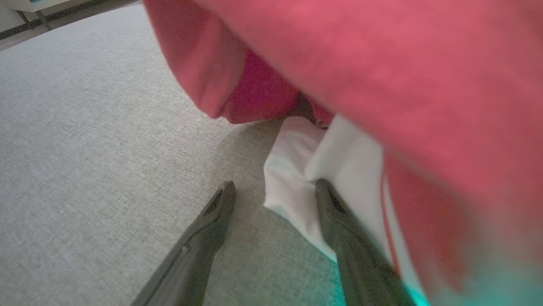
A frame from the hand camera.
Input: What is the distance between the camera and the spot at pixel (x=133, y=290)?
Output: 8.1 centimetres.
Input: Say which is more distant from the camera: the spot at pixel (x=249, y=288) or the spot at pixel (x=145, y=147).
Output: The spot at pixel (x=145, y=147).
Input: From where this photo was taken, how far away is the spot at pixel (x=157, y=12)?
Output: 6.6 centimetres.
Input: how about the spot at pixel (x=224, y=188), is it farther than 4 centimetres from the camera
(yes/no)
Output: Yes.
Input: which is deeper the spot at pixel (x=205, y=179) or the spot at pixel (x=103, y=145)
Output: The spot at pixel (x=103, y=145).
Input: Find the real distance, not the image one, between the spot at pixel (x=249, y=288) and the spot at pixel (x=103, y=145).
Output: 12.3 centimetres.
Input: How far apart, point to point, are the spot at pixel (x=224, y=188) and the spot at pixel (x=145, y=147)?
Output: 6.3 centimetres.
